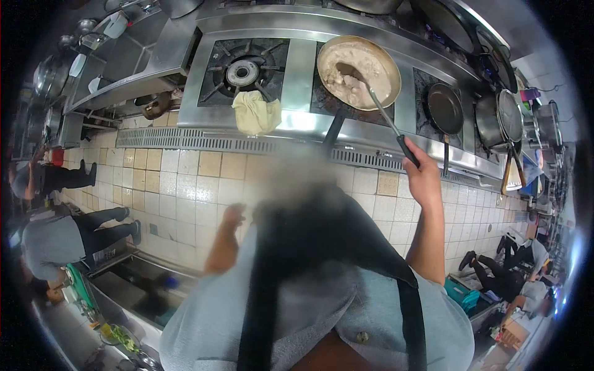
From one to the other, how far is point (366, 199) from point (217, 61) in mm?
1285

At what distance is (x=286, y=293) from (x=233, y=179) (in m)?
1.30

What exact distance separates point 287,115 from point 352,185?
721mm

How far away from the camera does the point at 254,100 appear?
55.1 cm

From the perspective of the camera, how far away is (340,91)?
1.745 feet

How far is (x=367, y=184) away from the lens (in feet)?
4.51

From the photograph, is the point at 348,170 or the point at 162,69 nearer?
the point at 162,69

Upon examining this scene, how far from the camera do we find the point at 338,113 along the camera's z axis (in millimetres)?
508

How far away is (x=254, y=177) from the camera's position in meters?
1.36

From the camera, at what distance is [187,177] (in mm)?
1366

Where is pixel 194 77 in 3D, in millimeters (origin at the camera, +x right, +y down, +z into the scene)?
(-384, -404, 550)

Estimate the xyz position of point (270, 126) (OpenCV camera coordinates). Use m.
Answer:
(-0.083, -0.185, 0.568)

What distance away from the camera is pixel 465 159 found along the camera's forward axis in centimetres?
64.8

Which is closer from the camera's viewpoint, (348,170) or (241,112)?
(241,112)

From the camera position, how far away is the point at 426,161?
1.041 ft

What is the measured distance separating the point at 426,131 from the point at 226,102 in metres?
0.76

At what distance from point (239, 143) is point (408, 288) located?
137.6 cm

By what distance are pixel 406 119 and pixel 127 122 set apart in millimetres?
2140

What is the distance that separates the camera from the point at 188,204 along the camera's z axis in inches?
54.68

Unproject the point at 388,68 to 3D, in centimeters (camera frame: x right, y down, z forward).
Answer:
(32.0, -41.2, 51.5)
